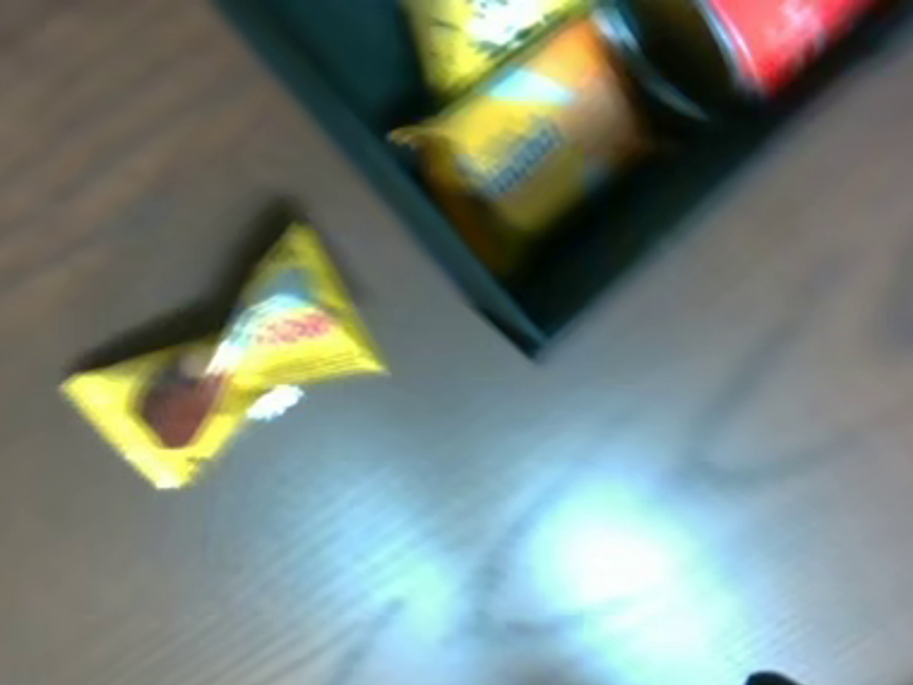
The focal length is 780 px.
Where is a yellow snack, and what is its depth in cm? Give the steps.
Position in the image: (527, 145)
Endpoints: (493, 78), (573, 204)
Span in the image = sqrt((573 - 493)^2 + (204 - 78)^2) = 149 px
Actual span: about 4.8 cm
Distance from the camera = focal length * actual span / span in the image = 780 * 4.8 / 149 = 25.1 cm
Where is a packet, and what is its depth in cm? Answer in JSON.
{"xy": [169, 404], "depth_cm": 27.2}
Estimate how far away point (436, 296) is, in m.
0.295
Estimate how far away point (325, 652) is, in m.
0.337
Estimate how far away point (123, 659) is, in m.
0.333
